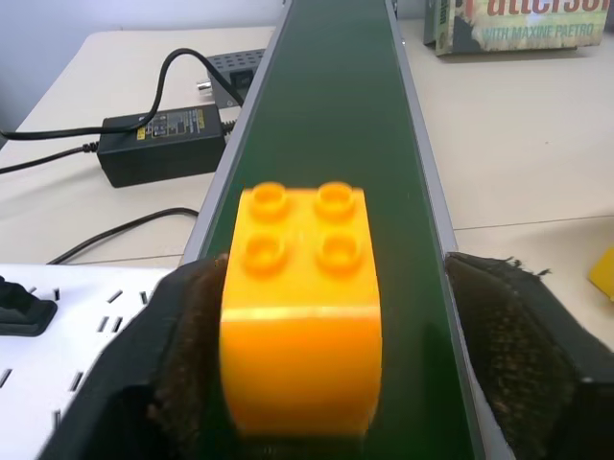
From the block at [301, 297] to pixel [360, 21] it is 29 cm.
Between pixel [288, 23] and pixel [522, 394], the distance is 31 cm.
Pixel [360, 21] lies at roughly 30 cm from the camera.
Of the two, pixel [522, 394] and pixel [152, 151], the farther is pixel [152, 151].
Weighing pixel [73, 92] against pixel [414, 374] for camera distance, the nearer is pixel [414, 374].
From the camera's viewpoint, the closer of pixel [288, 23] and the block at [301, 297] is the block at [301, 297].
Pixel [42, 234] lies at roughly 25 cm from the camera.
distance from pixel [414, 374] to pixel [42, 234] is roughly 26 cm
